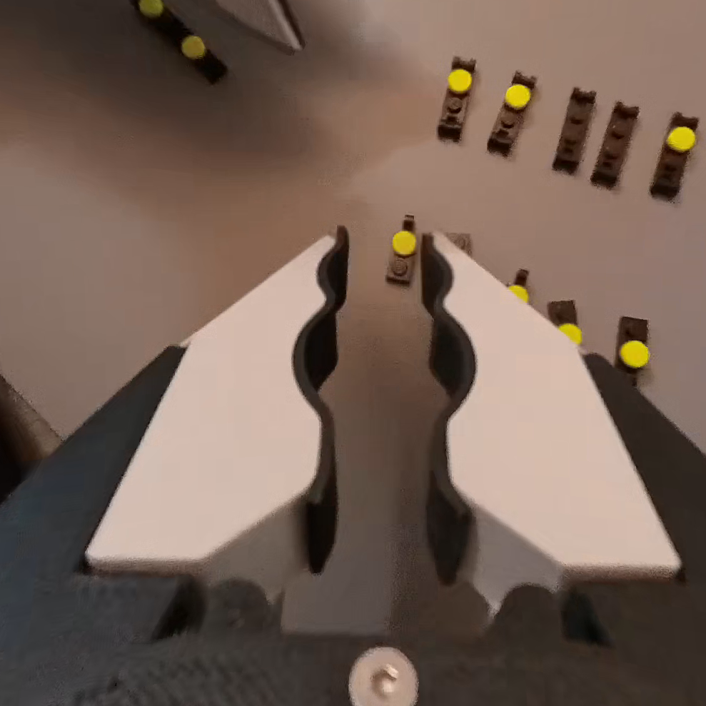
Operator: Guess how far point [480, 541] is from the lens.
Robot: about 7.3 centimetres
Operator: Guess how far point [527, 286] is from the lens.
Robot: about 18.4 centimetres
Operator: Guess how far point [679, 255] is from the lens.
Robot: about 17.9 centimetres
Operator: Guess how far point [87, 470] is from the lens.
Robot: about 7.8 centimetres
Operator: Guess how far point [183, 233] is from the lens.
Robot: about 19.9 centimetres
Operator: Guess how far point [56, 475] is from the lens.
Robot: about 7.8 centimetres
